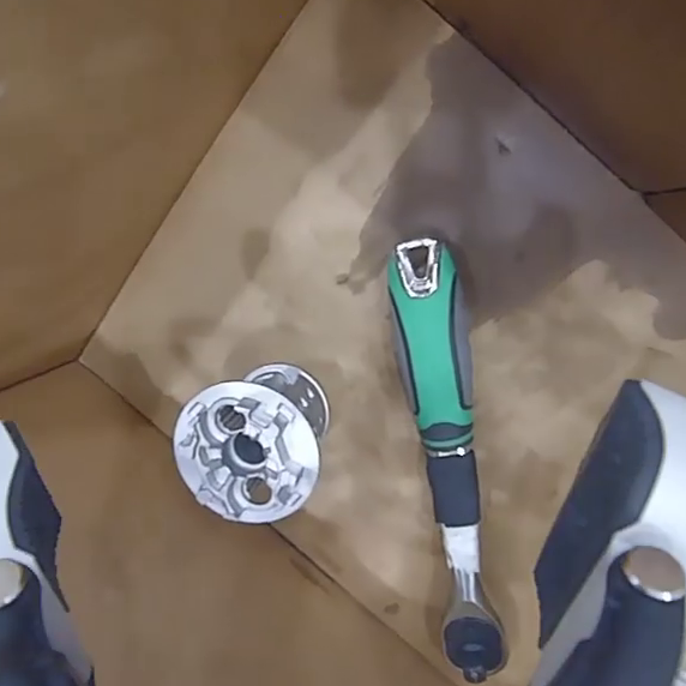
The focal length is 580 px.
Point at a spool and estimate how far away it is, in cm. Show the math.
Pixel: (248, 449)
Edges: (233, 381), (282, 519)
Size in pixels = √((282 - 233)² + (519 - 381)²) = 146 px
Actual size ≈ 5.7 cm
Depth = focal length × actual size / size in pixels = 580 × 5.7 / 146 = 22.6 cm
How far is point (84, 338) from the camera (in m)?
0.27
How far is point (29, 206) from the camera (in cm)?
16.5
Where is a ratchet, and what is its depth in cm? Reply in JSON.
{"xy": [433, 404], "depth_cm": 23.0}
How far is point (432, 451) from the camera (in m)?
0.24
